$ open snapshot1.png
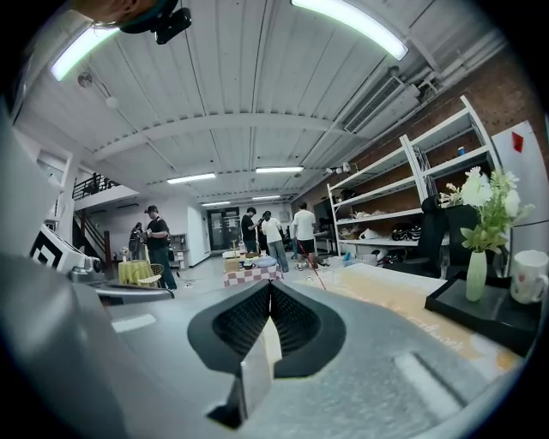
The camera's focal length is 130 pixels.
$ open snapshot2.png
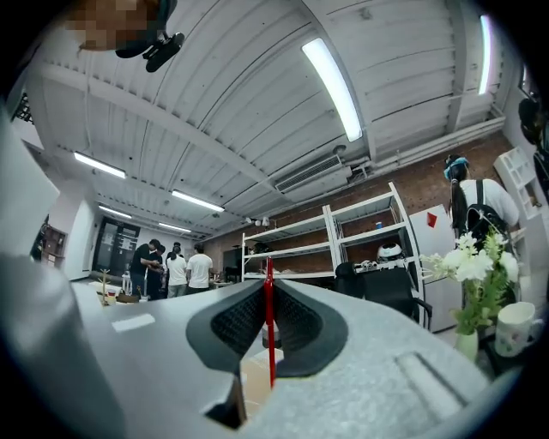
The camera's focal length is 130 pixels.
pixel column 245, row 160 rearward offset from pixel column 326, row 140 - 0.35 m
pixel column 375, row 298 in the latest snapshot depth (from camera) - 0.90 m
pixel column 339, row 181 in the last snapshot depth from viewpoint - 2.20 m
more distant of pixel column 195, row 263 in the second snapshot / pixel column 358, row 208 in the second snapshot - Pixel column 195, row 263 in the second snapshot
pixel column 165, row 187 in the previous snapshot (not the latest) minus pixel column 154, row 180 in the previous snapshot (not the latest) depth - 0.60 m
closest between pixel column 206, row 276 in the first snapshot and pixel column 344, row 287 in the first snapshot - Pixel column 344, row 287 in the first snapshot
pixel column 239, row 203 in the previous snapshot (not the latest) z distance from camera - 5.57 m
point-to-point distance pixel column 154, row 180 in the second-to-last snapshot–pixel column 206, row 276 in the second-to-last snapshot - 3.25 m
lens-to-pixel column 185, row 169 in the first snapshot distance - 2.97 m
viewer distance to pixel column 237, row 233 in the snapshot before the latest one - 5.60 m
